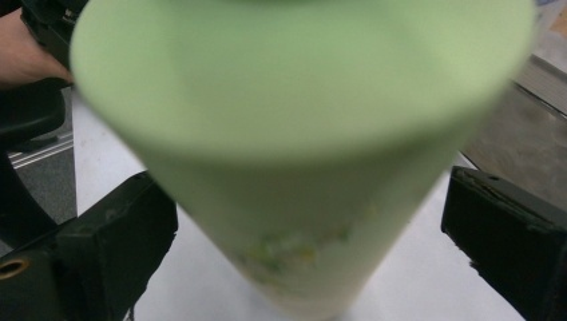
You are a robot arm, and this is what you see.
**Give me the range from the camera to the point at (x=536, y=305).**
63 mm

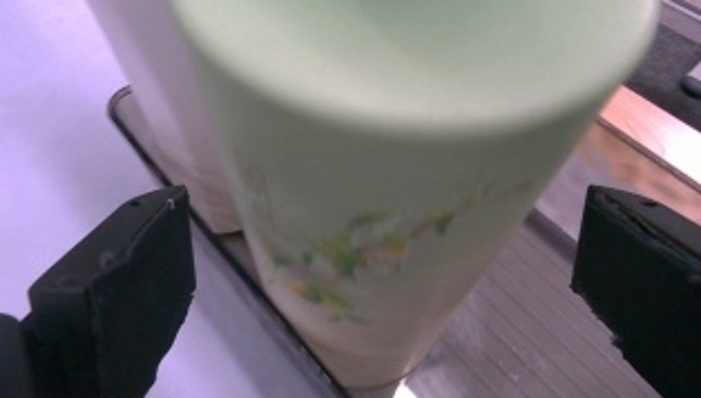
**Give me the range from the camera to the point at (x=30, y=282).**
237 mm

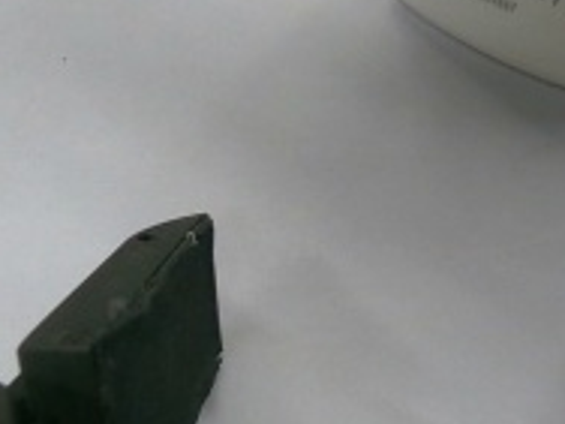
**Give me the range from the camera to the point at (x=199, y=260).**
86 mm

